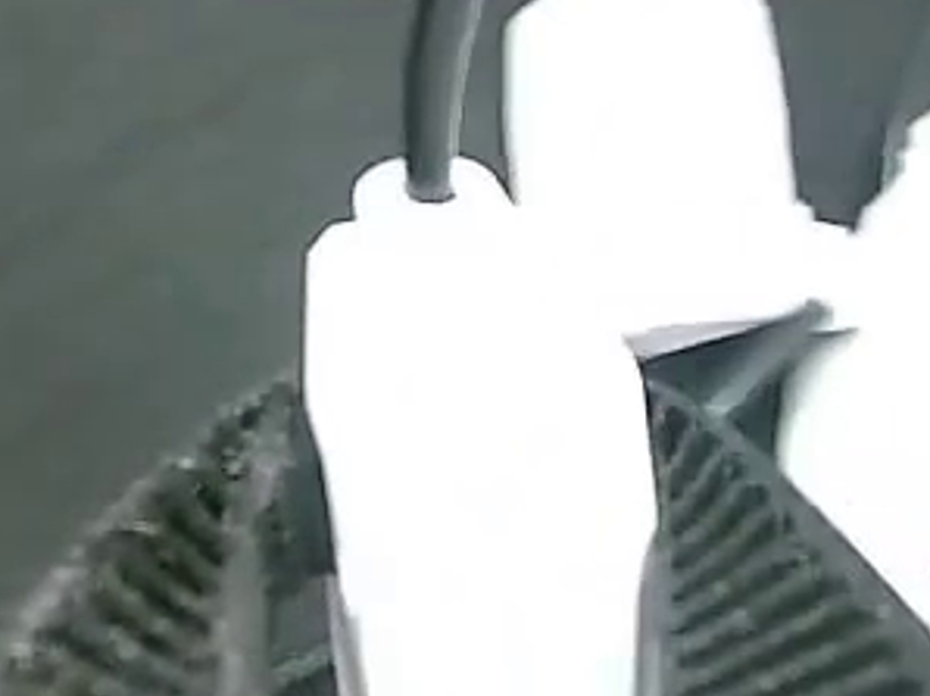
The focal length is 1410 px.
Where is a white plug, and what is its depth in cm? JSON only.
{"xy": [647, 101], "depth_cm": 18.7}
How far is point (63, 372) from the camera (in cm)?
17.2
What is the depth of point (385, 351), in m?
0.115
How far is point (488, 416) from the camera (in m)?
0.115
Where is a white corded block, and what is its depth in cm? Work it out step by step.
Pixel: (472, 397)
Opposite edges: (336, 554), (652, 516)
Span in pixels = √((652 - 336)² + (554 - 516)²) = 318 px
Real span ≈ 2.6 cm
Depth = focal length · real span / span in pixels = 1410 · 2.6 / 318 = 11.5 cm
